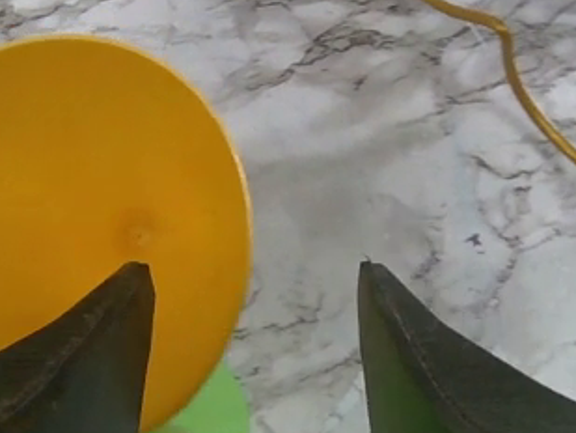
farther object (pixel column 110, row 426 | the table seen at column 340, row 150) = table seen at column 340, row 150
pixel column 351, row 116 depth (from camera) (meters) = 0.315
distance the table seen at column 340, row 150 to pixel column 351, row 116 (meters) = 0.015
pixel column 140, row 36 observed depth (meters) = 0.311
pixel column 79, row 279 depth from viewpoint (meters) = 0.171
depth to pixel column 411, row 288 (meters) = 0.316
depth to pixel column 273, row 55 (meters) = 0.314
